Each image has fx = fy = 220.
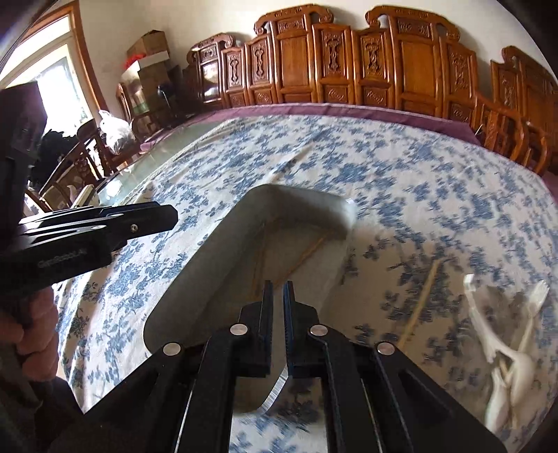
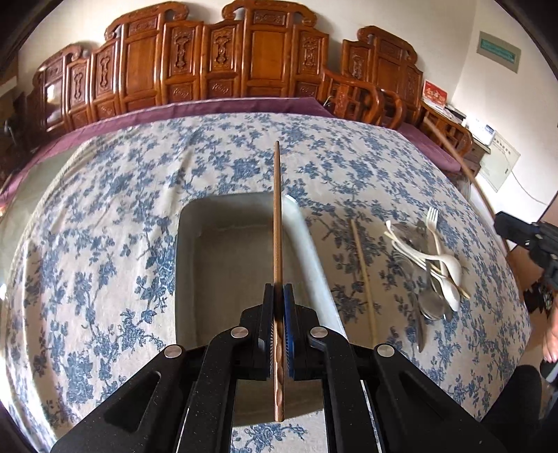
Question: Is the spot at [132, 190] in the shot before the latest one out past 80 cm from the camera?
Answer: no

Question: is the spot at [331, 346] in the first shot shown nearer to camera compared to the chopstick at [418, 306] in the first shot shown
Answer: yes

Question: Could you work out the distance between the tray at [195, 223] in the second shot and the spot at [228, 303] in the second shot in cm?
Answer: 9.4 cm

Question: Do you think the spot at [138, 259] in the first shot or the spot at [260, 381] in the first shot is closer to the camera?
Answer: the spot at [260, 381] in the first shot

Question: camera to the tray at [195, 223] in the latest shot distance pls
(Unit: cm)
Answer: 22.5 cm

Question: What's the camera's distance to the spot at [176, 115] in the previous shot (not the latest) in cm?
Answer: 138.4 cm

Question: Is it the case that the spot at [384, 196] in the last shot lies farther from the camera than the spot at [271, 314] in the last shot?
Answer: yes

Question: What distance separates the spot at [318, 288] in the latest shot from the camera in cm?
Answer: 18.4 cm

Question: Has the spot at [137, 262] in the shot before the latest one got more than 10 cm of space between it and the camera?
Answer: yes

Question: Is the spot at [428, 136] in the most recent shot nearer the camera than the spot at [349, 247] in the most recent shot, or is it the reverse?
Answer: the spot at [349, 247] in the most recent shot

